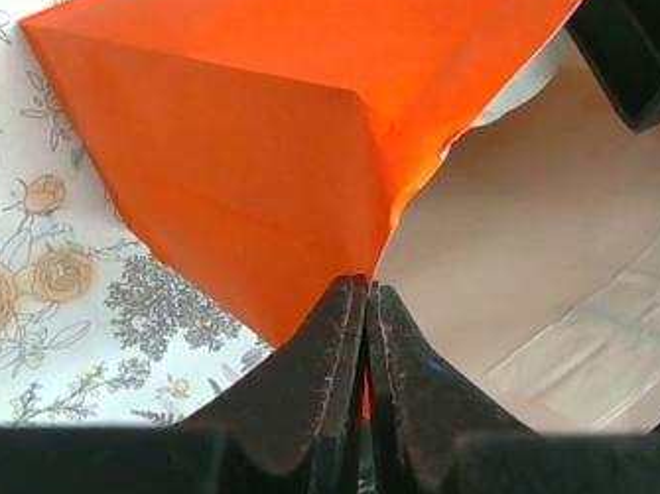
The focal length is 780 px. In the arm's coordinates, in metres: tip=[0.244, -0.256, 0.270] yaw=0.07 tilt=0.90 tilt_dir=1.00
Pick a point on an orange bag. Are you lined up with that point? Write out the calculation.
Orange bag: at (290, 170)
Spot straight below the gripper: (36, 158)
Offset right in the image ≈ 0.006 m
Offset up in the image ≈ 0.020 m
Image right, in the arm's axes = (cos(yaw), sin(yaw)) = (cos(0.07), sin(0.07)) = (0.998, 0.070)
Image up, in the arm's axes = (-sin(yaw), cos(yaw)) = (-0.070, 0.998)
Move = offset right * image right + offset up * image up = 0.006 * (0.998, 0.070) + 0.020 * (-0.070, 0.998) = (0.005, 0.020) m
New position = tip + move = (0.244, -0.256) + (0.005, 0.020) = (0.249, -0.236) m
Length of the move = sqrt(0.005^2 + 0.020^2) = 0.021 m
Lined up (within 0.02 m)? 0.021 >= 0.02, so no
